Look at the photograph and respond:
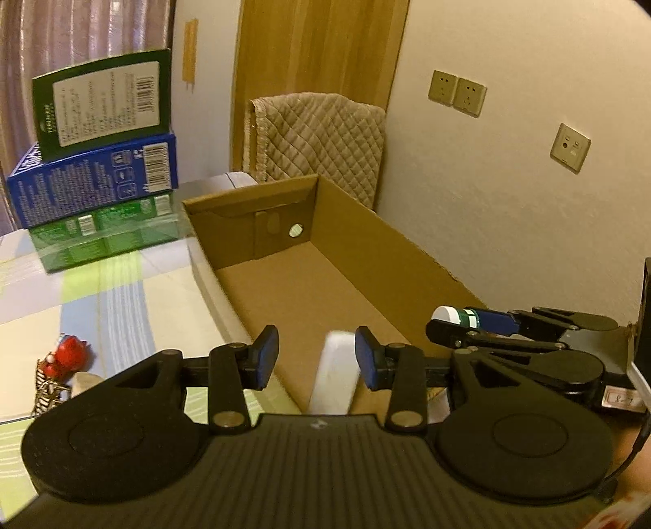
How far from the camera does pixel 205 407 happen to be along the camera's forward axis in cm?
28.6

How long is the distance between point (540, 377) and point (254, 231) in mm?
399

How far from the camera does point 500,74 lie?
0.547m

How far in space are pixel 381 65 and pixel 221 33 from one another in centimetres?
46.2

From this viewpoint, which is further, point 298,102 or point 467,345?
point 298,102

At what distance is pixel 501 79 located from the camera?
549 millimetres

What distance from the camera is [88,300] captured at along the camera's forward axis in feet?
1.161

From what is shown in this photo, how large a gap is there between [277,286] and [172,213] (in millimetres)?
209

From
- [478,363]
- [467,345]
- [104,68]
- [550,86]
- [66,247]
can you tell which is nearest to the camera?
[478,363]

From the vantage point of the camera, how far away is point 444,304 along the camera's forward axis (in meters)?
0.322

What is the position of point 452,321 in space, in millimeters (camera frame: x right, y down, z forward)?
(103, 49, 215)

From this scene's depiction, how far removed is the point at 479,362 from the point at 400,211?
92.4 centimetres

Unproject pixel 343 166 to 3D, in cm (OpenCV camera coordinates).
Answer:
(6.7, -25.5, 81.0)

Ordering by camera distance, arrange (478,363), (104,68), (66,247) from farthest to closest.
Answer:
(66,247) → (104,68) → (478,363)

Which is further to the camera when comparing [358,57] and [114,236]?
[358,57]

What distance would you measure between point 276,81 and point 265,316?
537mm

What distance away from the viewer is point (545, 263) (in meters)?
0.611

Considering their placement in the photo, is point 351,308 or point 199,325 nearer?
point 199,325

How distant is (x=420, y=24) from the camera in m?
0.651

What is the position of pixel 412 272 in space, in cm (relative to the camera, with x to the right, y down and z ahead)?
(11.3, 1.6, 35.2)

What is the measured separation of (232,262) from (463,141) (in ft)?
2.167

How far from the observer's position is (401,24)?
0.682 m

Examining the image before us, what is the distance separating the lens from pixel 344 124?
0.741 metres
